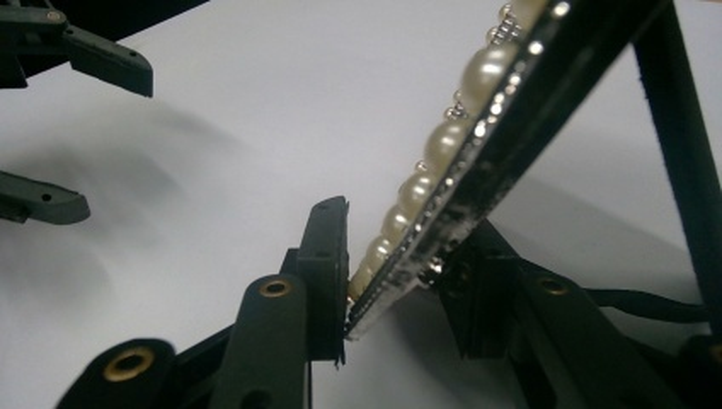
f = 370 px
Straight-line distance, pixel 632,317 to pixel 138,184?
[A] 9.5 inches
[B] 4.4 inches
A
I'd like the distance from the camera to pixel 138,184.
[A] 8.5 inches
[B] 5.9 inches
A
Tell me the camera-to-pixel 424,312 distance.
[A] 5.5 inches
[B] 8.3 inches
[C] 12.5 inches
A
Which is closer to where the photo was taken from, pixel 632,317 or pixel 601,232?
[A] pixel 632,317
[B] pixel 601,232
A
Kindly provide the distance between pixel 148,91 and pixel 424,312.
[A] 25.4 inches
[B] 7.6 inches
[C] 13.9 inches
B
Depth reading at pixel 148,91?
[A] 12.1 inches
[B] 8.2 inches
B
